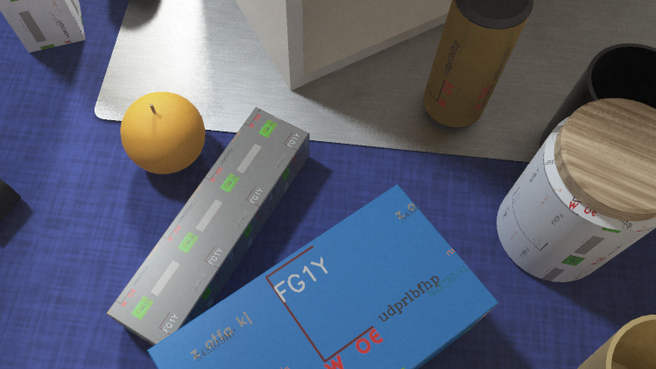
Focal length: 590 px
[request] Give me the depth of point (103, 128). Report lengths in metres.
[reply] 0.509 meters
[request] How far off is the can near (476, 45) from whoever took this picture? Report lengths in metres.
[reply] 0.415 meters
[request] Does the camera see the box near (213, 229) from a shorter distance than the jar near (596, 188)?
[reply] no
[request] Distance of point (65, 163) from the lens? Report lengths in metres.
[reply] 0.493 meters
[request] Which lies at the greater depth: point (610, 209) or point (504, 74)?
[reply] point (504, 74)
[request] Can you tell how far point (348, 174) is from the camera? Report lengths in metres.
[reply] 0.495 meters
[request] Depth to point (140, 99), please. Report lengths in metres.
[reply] 0.454 meters
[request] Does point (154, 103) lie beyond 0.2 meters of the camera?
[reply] yes
